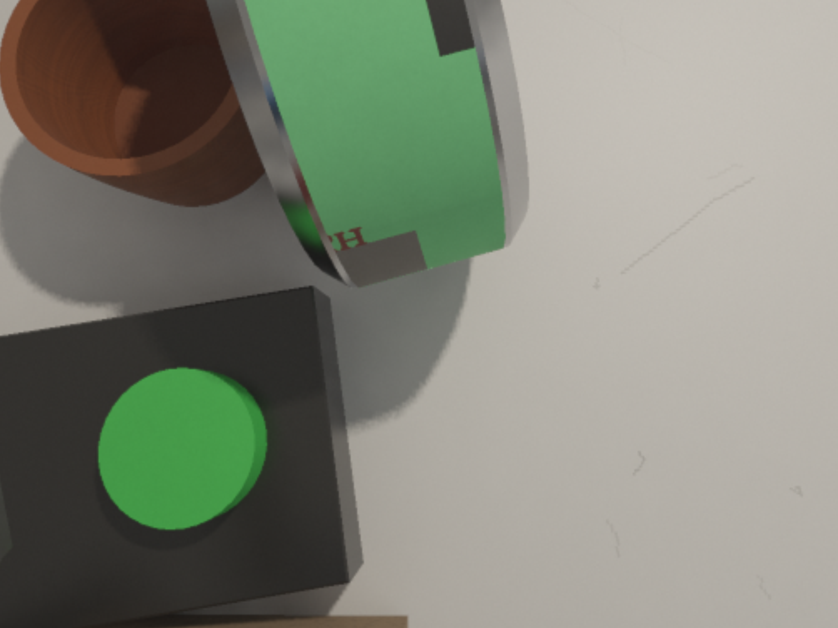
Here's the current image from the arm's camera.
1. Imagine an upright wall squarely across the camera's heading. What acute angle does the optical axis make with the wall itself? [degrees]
approximately 8 deg
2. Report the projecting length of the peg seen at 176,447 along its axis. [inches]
approximately 0.3 inches
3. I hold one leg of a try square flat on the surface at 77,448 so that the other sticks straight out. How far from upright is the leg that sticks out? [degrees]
approximately 0 deg
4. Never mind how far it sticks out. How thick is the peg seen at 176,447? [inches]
approximately 1.1 inches
